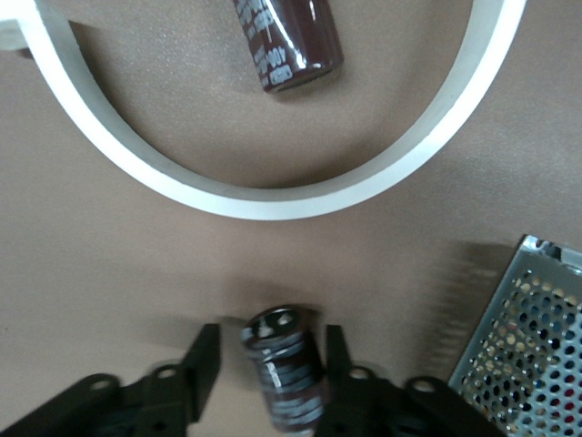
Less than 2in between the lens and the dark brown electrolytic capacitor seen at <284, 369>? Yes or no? No.
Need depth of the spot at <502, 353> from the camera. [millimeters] 147mm.
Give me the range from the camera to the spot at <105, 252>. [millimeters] 153mm.
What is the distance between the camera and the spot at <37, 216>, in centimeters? 14.8cm.
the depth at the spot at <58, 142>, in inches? 5.5in.
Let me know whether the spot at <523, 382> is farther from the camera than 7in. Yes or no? No.
